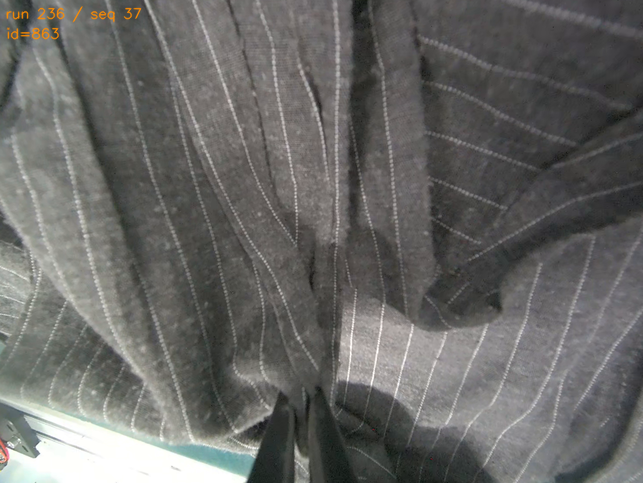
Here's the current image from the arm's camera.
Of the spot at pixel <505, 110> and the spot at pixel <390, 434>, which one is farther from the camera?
The spot at pixel <390, 434>.
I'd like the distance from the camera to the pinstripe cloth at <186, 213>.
94 millimetres.
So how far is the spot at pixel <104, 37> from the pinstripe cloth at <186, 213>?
49 millimetres.
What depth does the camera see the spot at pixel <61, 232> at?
78 millimetres.
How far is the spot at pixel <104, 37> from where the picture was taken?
71 millimetres.
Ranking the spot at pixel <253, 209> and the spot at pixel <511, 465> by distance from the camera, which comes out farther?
The spot at pixel <511, 465>.
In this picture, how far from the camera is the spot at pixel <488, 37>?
75 millimetres.
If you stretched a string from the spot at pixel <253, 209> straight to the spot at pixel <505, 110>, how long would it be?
77 millimetres.
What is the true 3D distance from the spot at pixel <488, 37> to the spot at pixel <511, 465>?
153 millimetres.
